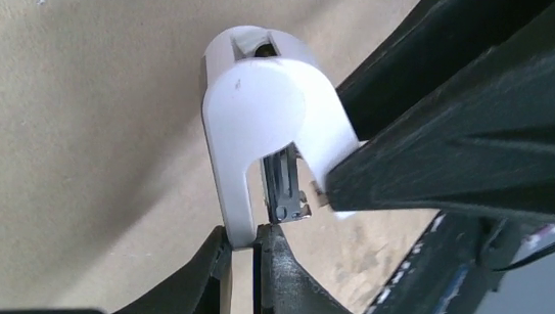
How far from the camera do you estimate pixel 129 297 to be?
17.3 cm

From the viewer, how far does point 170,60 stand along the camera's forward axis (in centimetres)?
17.0

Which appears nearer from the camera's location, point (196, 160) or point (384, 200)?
point (384, 200)

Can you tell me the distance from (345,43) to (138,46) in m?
0.114

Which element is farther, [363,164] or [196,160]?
[196,160]

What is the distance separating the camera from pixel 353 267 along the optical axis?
26.5 centimetres

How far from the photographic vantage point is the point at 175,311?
7.6 centimetres

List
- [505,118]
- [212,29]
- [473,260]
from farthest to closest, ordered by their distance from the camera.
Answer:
[473,260]
[212,29]
[505,118]

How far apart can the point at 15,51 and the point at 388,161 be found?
0.387 feet

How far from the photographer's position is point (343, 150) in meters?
0.119

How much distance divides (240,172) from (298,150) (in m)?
0.016

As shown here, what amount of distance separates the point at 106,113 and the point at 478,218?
0.300 m

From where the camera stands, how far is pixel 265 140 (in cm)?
11.2

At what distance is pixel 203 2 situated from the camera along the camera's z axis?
0.575 feet

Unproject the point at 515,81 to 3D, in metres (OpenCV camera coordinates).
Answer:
(0.053, -0.017, 0.097)

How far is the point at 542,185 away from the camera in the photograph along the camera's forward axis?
12.4 centimetres

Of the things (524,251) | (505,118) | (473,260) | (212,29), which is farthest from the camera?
(524,251)

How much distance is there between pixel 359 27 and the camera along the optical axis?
0.236m

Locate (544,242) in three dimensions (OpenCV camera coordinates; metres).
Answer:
(0.267, 0.086, 0.437)

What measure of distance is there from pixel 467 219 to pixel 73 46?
0.303 metres

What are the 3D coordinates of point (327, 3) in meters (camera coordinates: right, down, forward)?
(0.025, -0.076, 0.219)

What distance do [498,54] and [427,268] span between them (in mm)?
246

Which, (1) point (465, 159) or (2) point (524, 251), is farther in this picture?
(2) point (524, 251)
